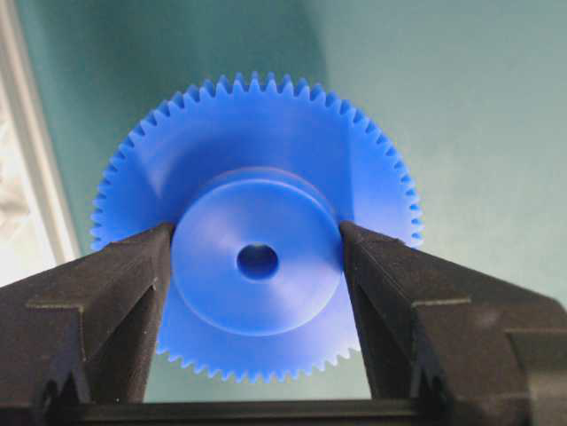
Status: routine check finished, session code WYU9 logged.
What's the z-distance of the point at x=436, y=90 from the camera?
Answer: 23.3 cm
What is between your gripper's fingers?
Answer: A blue plastic gear's raised hub
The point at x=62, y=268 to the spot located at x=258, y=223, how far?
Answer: 5.6 cm
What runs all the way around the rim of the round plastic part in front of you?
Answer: Small, evenly spaced teeth
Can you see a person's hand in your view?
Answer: No
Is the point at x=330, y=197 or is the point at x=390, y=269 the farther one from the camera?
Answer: the point at x=330, y=197
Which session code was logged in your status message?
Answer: The session code logged was WYU9.
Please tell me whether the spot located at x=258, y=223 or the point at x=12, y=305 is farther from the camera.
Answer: the spot located at x=258, y=223
